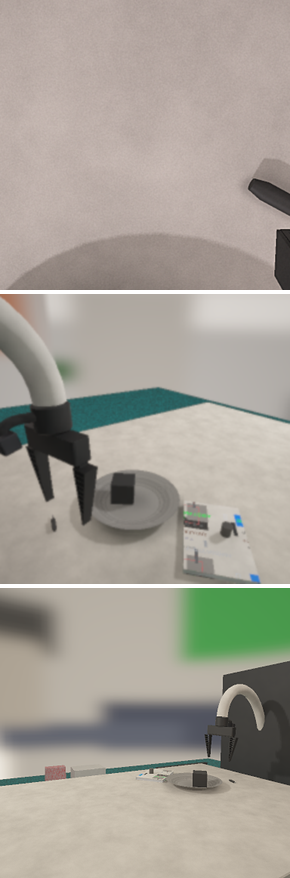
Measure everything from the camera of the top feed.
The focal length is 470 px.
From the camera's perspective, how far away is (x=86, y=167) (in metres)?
0.227

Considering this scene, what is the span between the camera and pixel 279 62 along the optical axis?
0.695ft

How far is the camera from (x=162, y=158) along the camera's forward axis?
0.736ft

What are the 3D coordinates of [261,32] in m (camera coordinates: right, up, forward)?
(0.053, 0.051, 0.209)

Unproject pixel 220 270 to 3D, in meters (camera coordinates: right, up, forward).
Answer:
(0.038, -0.063, 0.235)

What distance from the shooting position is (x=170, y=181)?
0.226 m

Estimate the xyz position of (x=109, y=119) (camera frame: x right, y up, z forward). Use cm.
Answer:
(-1.7, 1.2, 22.2)

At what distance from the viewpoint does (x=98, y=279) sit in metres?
0.239

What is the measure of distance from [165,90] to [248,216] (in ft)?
0.242

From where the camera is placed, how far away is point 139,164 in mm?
225

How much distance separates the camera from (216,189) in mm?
226

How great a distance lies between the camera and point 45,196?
0.759ft

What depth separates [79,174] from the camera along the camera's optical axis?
0.228 m
